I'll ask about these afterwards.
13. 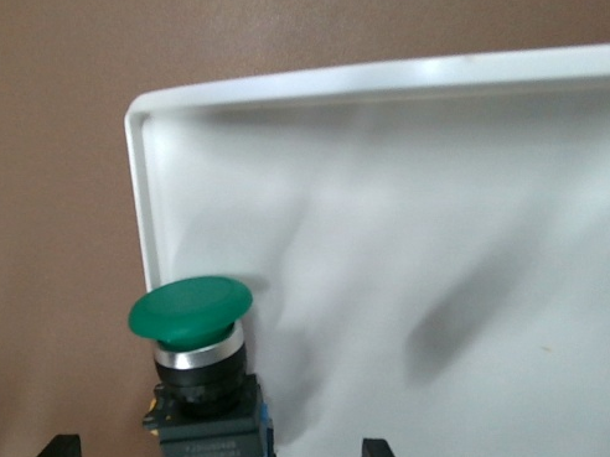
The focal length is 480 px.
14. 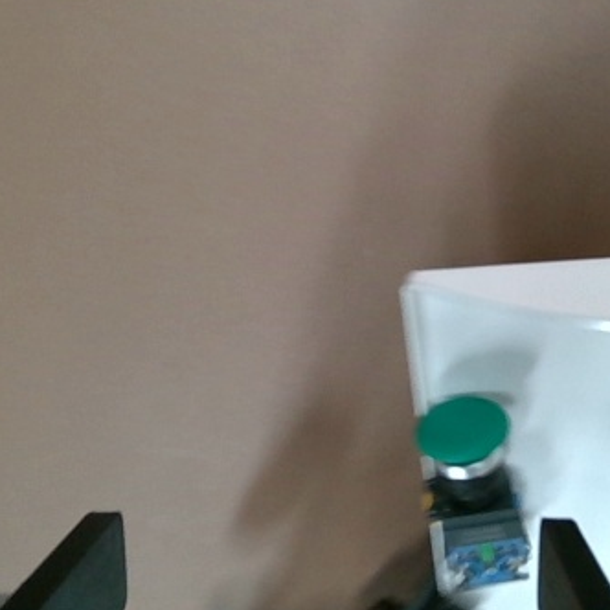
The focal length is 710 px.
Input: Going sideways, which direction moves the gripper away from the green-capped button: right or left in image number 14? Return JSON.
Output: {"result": "left"}
